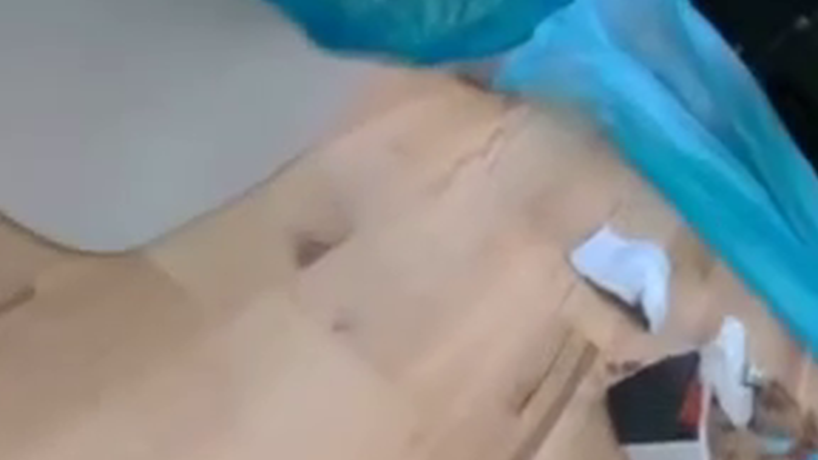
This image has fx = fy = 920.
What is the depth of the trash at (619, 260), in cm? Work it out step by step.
Actual size ≈ 5.8 cm
Edges: (592, 239), (666, 297)
Apparent size = √((666 − 592)² + (297 − 239)²) = 94 px
Depth = focal length × actual size ÷ apparent size = 920 × 5.8 ÷ 94 = 56.8 cm
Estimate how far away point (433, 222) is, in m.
0.482
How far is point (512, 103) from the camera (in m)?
0.627
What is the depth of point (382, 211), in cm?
45.8
